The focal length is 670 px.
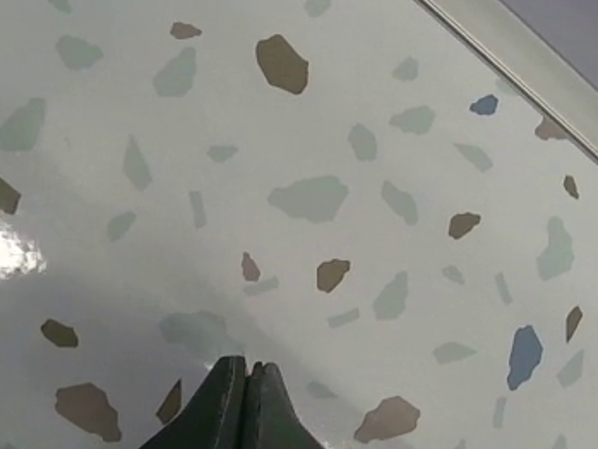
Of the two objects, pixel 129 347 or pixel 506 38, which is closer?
pixel 129 347

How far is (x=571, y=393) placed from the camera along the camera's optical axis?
8.90 inches

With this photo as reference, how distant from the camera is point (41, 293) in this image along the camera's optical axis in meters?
0.176

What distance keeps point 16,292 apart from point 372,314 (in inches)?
4.06

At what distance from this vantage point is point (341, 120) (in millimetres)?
208

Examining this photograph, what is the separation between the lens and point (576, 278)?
23.1 centimetres

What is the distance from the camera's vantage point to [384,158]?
21.2 cm

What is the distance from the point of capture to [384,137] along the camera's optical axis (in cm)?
21.3

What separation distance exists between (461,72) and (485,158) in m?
0.029

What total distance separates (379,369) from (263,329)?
0.129ft

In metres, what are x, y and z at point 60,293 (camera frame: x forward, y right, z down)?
(0.178, -0.064, 0.019)

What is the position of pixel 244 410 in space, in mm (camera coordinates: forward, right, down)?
(109, -9, 31)

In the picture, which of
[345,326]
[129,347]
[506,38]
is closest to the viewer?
[129,347]

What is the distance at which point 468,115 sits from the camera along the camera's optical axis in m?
0.223

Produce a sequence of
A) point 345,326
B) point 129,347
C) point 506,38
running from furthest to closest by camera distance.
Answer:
point 506,38
point 345,326
point 129,347

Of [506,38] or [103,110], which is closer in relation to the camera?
[103,110]

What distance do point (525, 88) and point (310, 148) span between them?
81 millimetres

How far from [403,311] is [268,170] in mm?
61

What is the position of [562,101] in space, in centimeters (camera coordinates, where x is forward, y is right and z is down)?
(23.5, 9.1, -4.2)

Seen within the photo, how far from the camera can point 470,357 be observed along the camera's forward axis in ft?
0.705

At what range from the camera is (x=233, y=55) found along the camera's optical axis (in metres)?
0.200

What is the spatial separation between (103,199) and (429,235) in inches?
3.96

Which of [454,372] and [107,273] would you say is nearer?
[107,273]
